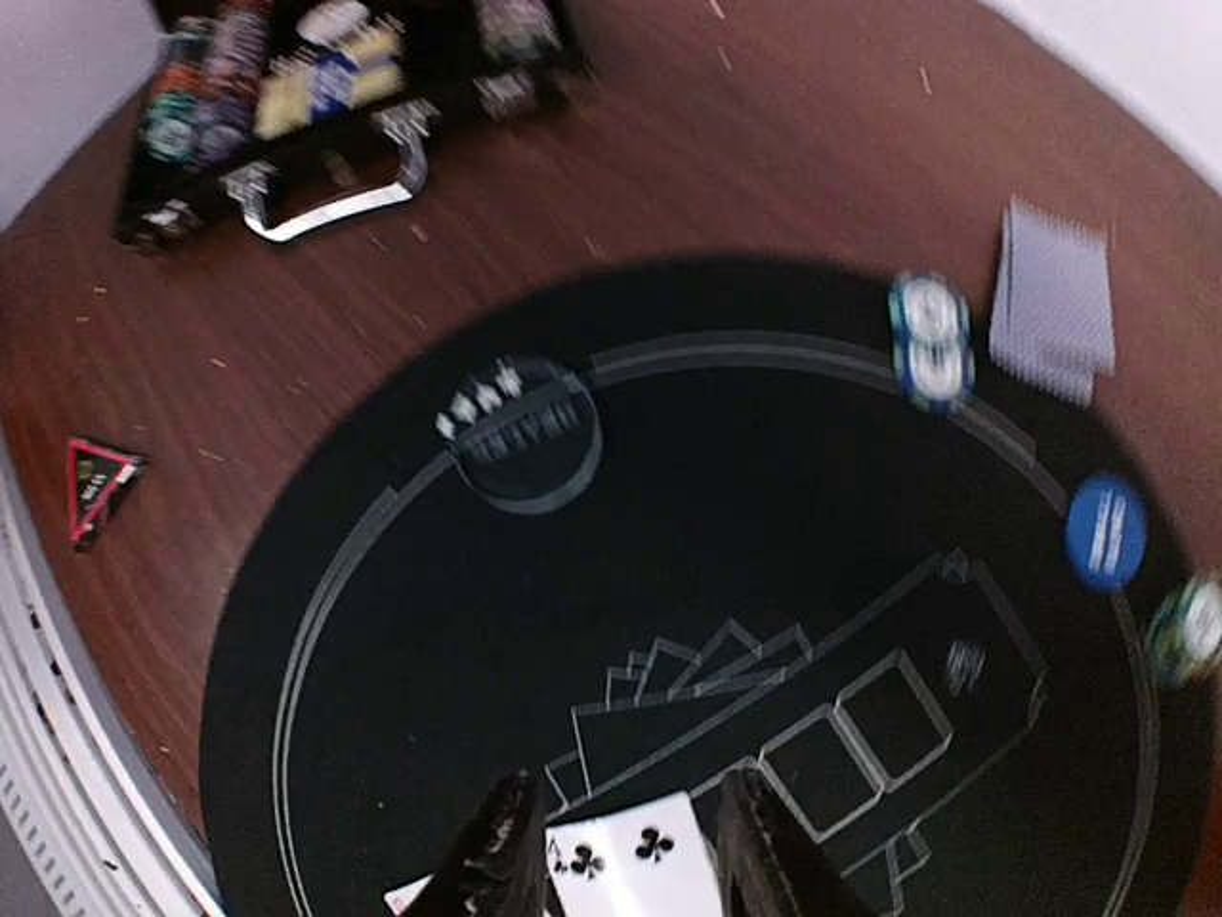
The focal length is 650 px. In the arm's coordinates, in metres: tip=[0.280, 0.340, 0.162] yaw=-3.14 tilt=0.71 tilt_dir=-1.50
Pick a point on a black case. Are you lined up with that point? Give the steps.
Black case: at (455, 85)
Where the gripper would land if lowered vertically: (651, 711)
Gap right in the picture: about -0.089 m
Gap up in the picture: about 0.291 m
Picture right, in the arm's axes = (cos(yaw), sin(yaw)) = (cos(-3.14), sin(-3.14)) = (-1.000, -0.002)
Picture up, in the arm's axes = (-sin(yaw), cos(yaw)) = (0.002, -1.000)
Move = gap right * picture right + gap up * picture up = -0.089 * (-1.000, -0.002) + 0.291 * (0.002, -1.000) = (0.090, -0.291) m
Target = tip + move = (0.280, 0.340) + (0.090, -0.291) = (0.370, 0.049) m
Distance to move = sqrt(0.090^2 + (-0.291)^2) = 0.305 m
Lined up (within 0.02 m)? 0.305 >= 0.02, so no
